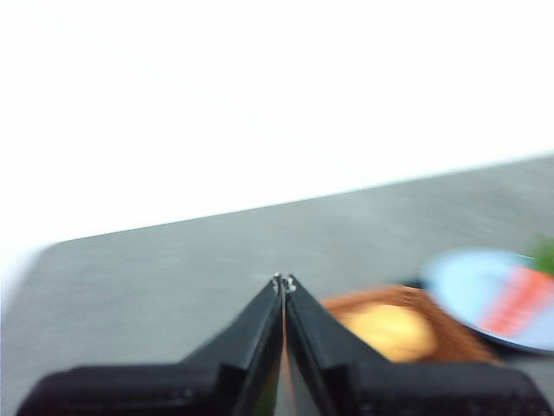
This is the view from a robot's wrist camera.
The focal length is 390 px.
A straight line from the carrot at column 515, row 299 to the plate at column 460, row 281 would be 0.073m long.
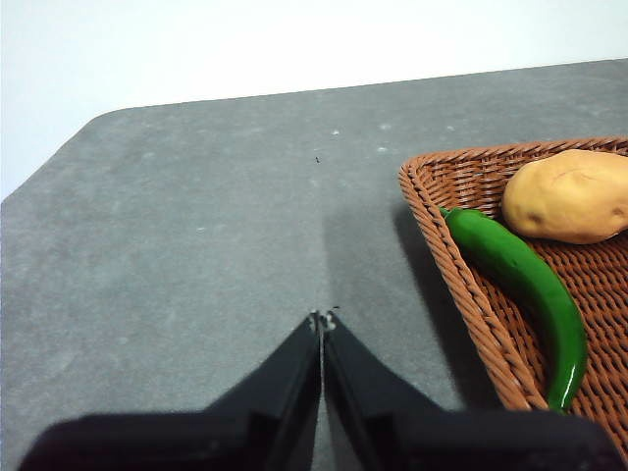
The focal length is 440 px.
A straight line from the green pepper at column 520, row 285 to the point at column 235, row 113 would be 0.517m long.
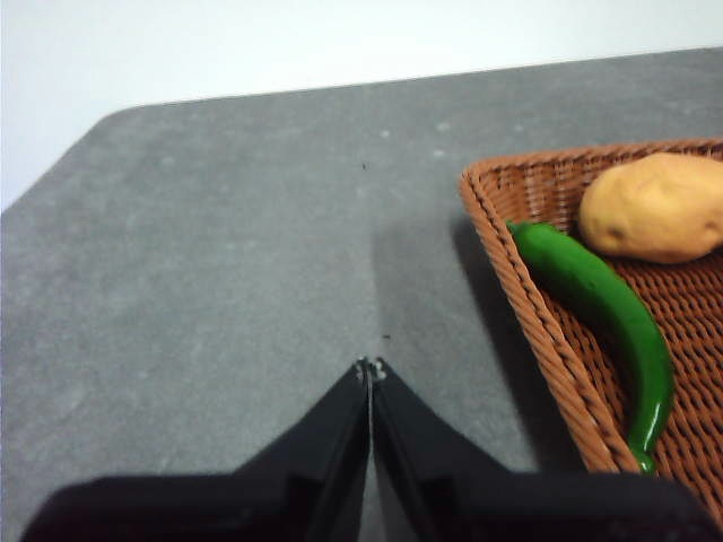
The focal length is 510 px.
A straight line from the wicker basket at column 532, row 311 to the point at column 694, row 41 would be 0.731m long.
